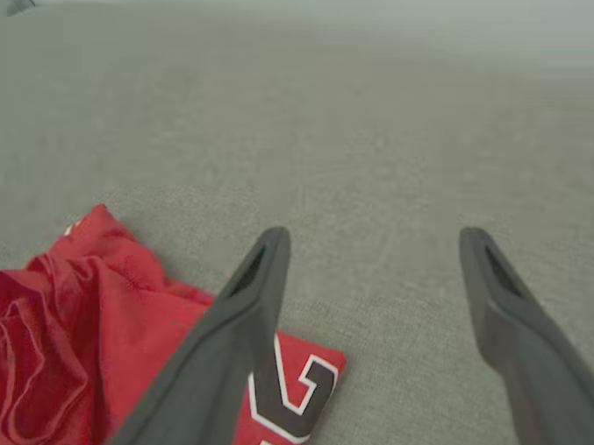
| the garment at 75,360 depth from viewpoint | 9.5 inches |
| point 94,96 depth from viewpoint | 17.8 inches |
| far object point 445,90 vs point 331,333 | point 445,90 |
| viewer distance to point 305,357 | 9.1 inches |
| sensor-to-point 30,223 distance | 14.6 inches |
